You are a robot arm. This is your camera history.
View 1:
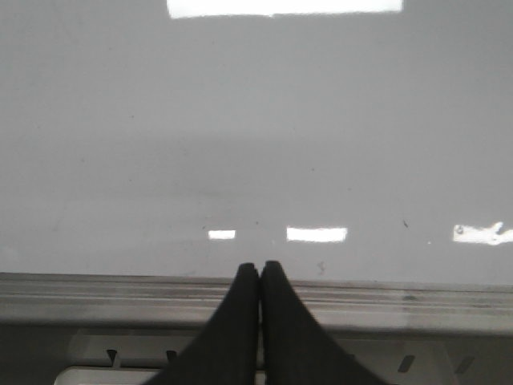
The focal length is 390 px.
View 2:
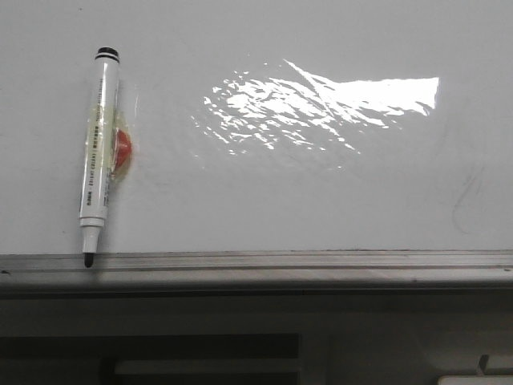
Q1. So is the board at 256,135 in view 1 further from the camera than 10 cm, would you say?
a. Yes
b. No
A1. a

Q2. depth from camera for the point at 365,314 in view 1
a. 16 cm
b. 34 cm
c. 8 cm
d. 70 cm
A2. a

